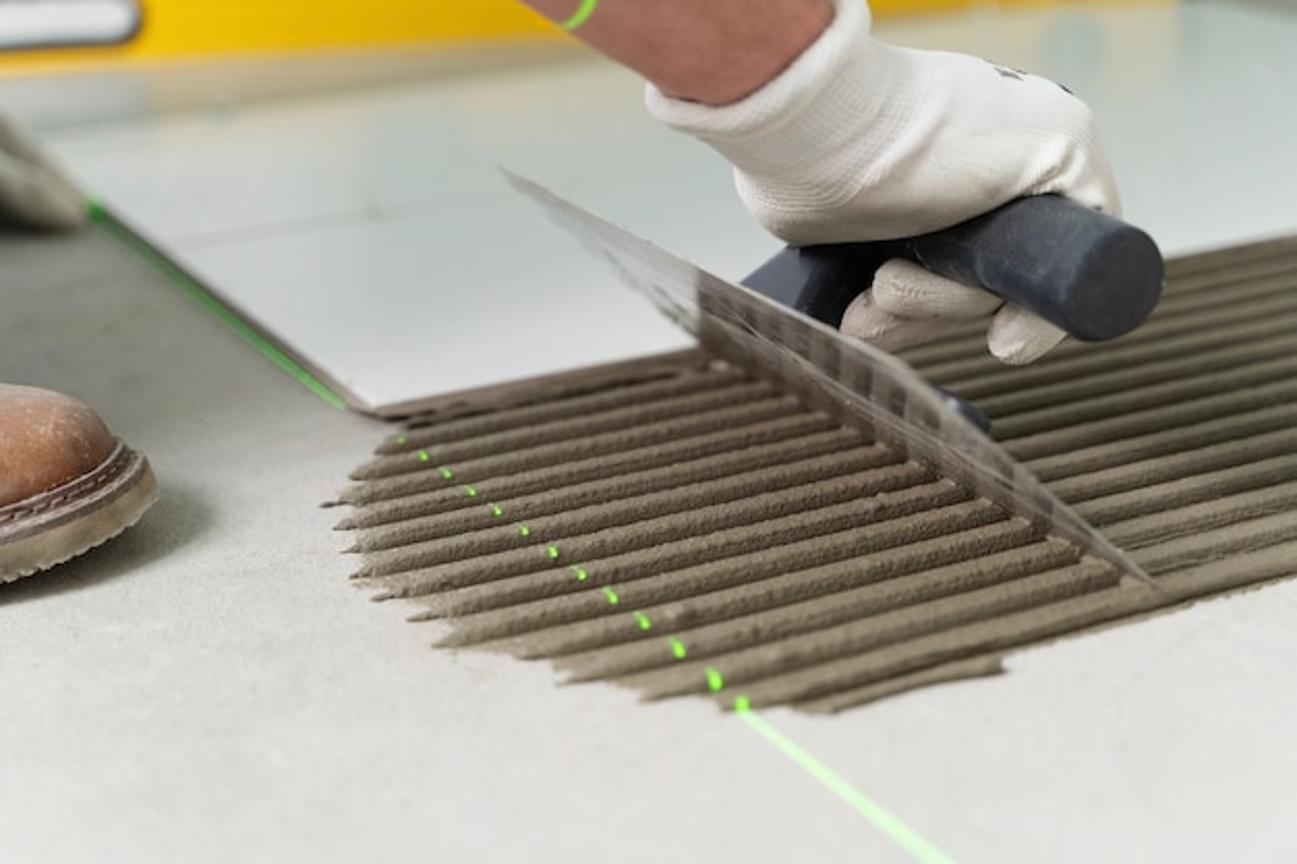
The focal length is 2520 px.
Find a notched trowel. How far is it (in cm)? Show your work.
Location: (879, 384)
Endpoints: (506, 173), (1140, 322)
Span in pixels = sqrt((1140 - 506)**2 + (322 - 173)**2) = 651 px
True span ~ 22.2 cm
Depth = focal length * true span / span in pixels = 2520 * 22.2 / 651 = 85.9 cm
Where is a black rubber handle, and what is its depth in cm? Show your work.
Location: (1001, 262)
Endpoints: (744, 282), (1159, 266)
Span in pixels = sqrt((1159 - 744)**2 + (282 - 266)**2) = 415 px
True span ~ 13.5 cm
Depth = focal length * true span / span in pixels = 2520 * 13.5 / 415 = 82.0 cm
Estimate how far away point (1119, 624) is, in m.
0.82
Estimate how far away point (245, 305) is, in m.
1.22
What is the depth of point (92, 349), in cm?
114.8
